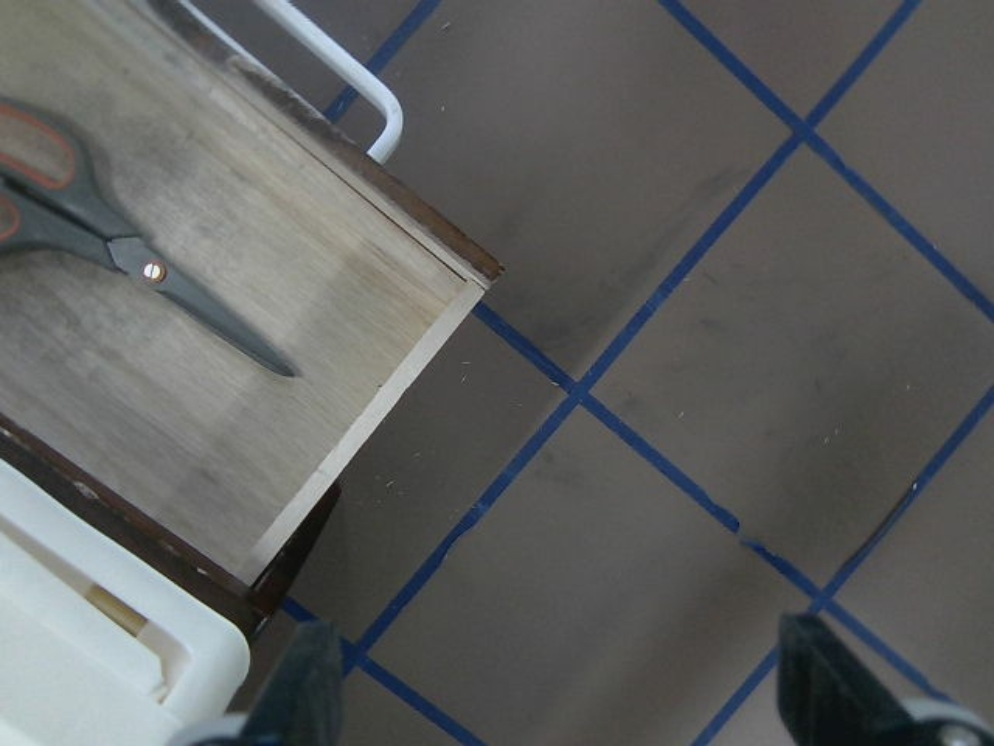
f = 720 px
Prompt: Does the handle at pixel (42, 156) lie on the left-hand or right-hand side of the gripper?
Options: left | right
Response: left

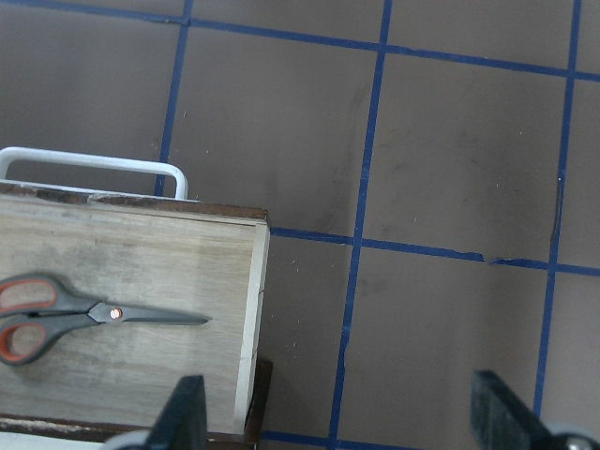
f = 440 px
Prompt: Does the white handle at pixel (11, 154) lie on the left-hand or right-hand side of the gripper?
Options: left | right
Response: left

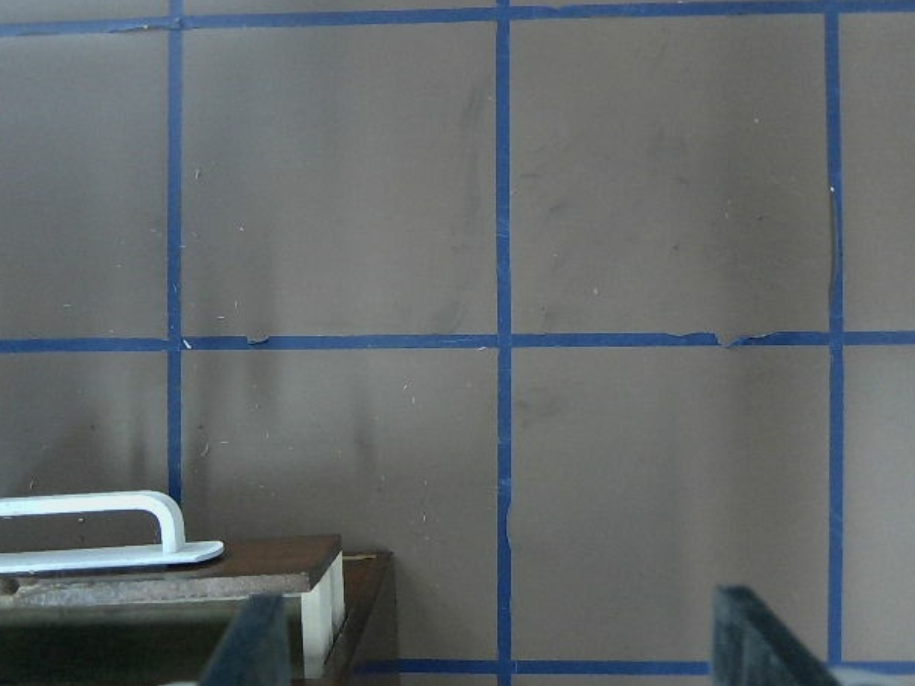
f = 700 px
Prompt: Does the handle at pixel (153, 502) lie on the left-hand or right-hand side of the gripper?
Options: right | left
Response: left

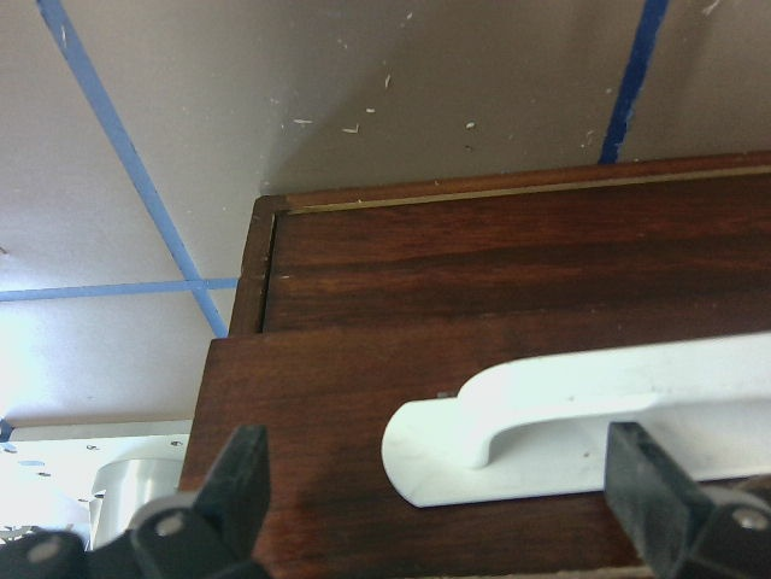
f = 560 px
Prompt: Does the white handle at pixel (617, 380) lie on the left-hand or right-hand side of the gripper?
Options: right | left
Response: right

